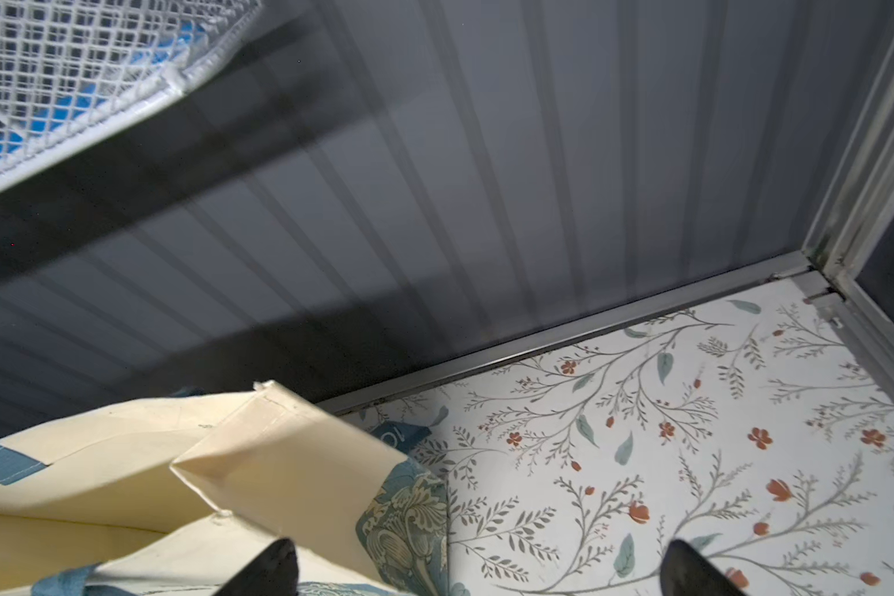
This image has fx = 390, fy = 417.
the bag at (90, 500) horizontal side vs hand: Left.
gripper advance to level with the bag at (90, 500): 17 cm.
